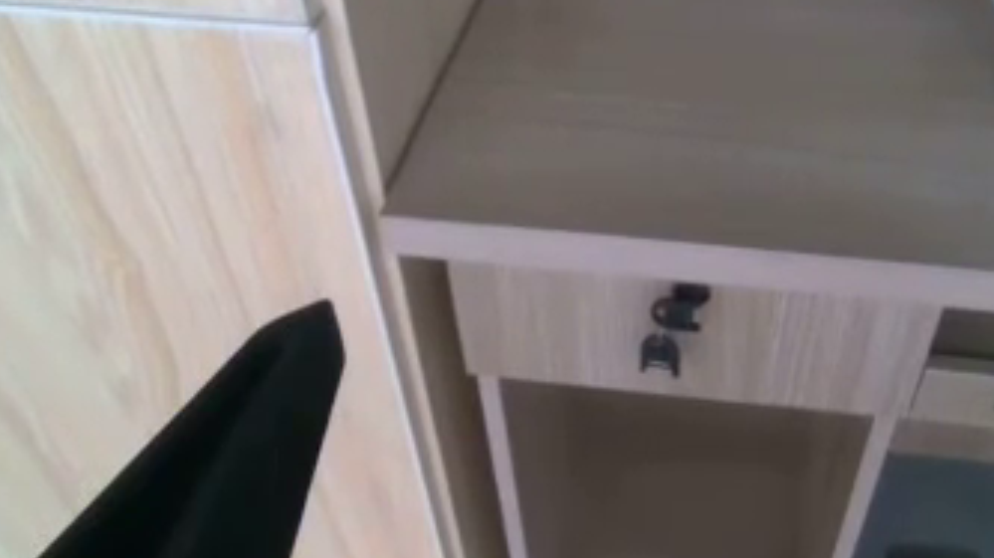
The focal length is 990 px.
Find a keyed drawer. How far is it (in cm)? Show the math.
Position in the image: (789, 350)
Edges: (459, 320), (917, 361)
Size in the image = sqrt((917 - 459)**2 + (361 - 320)**2) = 460 px
True size ~ 27.2 cm
Distance from the camera = focal length * true size / size in the image = 990 * 27.2 / 460 = 58.5 cm
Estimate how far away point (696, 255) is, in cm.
52.0
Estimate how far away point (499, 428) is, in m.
0.692
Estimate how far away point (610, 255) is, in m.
0.525
